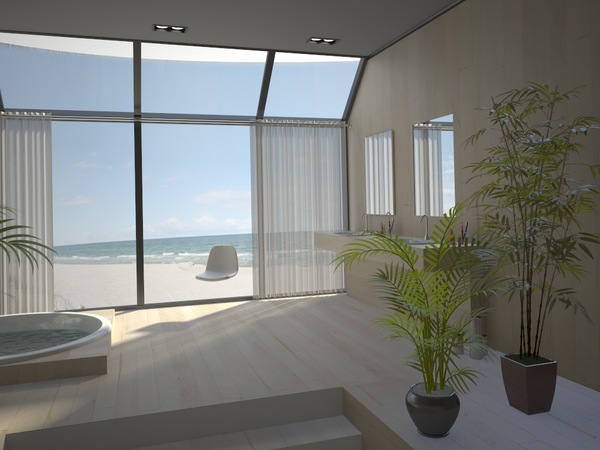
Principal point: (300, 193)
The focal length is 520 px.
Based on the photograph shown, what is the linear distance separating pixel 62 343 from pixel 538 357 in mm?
3562

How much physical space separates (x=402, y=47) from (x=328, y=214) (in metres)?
2.17

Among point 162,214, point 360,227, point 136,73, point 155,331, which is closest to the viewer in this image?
point 155,331

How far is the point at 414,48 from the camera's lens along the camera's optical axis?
16.1 feet

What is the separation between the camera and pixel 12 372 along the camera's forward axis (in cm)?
334

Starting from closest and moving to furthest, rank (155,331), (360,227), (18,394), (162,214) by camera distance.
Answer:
1. (18,394)
2. (155,331)
3. (360,227)
4. (162,214)

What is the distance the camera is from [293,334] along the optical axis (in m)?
4.46

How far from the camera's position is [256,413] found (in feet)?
9.86

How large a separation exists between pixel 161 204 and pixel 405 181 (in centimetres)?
1184

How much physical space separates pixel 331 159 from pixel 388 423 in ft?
13.2

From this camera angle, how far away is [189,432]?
2886mm

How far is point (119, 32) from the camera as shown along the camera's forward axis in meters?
4.85

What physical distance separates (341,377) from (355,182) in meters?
3.20

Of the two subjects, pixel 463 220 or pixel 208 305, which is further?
pixel 208 305

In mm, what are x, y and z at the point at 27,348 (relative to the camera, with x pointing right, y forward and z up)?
(-2158, 4105, -1227)

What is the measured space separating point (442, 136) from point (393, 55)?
1.24 metres

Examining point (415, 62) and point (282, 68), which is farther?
point (282, 68)

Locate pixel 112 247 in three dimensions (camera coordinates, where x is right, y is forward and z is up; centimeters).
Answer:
(-551, 1521, -157)

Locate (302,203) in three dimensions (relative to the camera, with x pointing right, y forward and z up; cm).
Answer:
(2, 617, -12)

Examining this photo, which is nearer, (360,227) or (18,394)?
(18,394)

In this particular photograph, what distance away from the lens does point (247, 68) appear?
16281mm

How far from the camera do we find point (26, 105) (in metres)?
14.2

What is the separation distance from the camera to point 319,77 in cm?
1641
